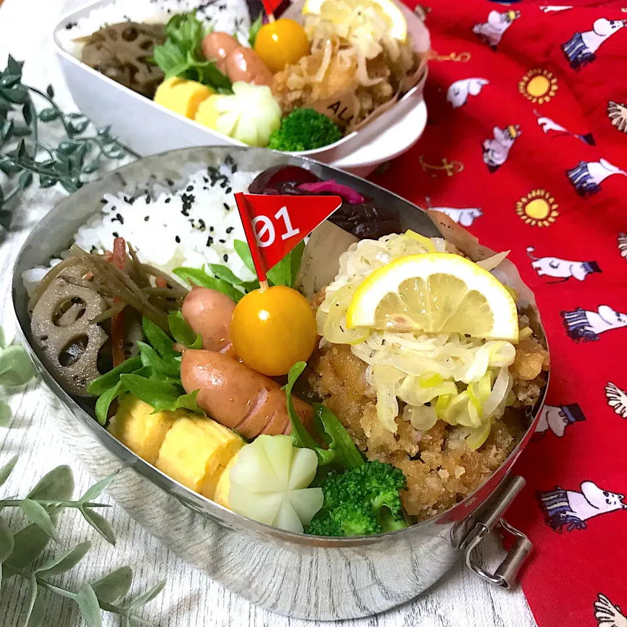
Give me the range from the camera to the spot at [179, 329].
A: 114 cm
B: 30 cm
C: 222 cm
D: 59 cm
Answer: B
how far away is the simmered lotus root slice at pixel [70, 334] from the camera in this shot
A: 29 cm
B: 51 cm
Answer: A
Say the depth of the lemon slice at pixel [435, 298].
A: 27 cm
B: 17 cm
C: 10 cm
D: 6 cm
Answer: A
Could you estimate how far the red flag food pick at pixel [281, 223] is from the camera?
A: 75 cm
B: 28 cm
C: 46 cm
D: 17 cm
Answer: B
What's the distance from my viewpoint to the red sausage at pixel [240, 394]?
A: 20 cm
B: 28 cm
C: 14 cm
Answer: B
Tell me the distance between the camera and the golden fried food at pixel [433, 446].
A: 58 cm
B: 27 cm
C: 12 cm
D: 125 cm
Answer: B
please estimate depth for the metal box lid clasp
A: 10 cm
B: 27 cm
C: 16 cm
Answer: B
What depth would a depth sensor at the camera report for the spot at [551, 535]?
A: 20 cm
B: 14 cm
C: 30 cm
Answer: C
